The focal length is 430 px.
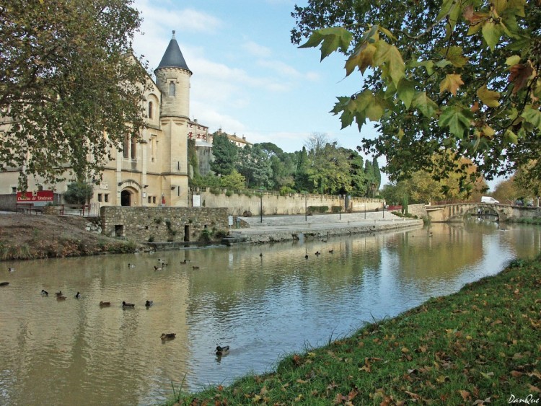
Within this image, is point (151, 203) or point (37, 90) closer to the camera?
point (37, 90)

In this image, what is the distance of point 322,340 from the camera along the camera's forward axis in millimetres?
8180

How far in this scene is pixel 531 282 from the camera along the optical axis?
911 centimetres

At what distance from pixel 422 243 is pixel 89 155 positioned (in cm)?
2424

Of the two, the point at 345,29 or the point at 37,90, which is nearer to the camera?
the point at 345,29

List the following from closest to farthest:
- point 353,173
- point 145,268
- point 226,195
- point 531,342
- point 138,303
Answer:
point 531,342 → point 138,303 → point 145,268 → point 226,195 → point 353,173

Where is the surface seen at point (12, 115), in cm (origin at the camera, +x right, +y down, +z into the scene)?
(-781, -264, 1289)

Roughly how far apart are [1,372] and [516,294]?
8.92m

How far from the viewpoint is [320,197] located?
57.6 metres

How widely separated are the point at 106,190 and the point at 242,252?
44.3 ft

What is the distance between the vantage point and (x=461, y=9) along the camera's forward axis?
2.30 metres

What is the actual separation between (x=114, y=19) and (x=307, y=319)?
12.3 meters

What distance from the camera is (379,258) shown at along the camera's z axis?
21547 mm

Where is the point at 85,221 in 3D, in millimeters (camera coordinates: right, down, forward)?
(-10025, 1016, 23062)

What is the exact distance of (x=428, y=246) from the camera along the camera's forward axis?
2762 cm

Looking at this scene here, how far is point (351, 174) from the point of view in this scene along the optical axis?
226ft

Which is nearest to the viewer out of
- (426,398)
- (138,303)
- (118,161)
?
(426,398)

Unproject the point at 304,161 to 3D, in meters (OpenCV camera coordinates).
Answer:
(5.48, -6.69, 68.06)

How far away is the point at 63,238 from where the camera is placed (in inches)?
797

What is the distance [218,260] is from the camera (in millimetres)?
19938

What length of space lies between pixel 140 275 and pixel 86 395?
9873 mm

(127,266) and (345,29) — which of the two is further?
(127,266)

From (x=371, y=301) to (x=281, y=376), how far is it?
22.6 feet
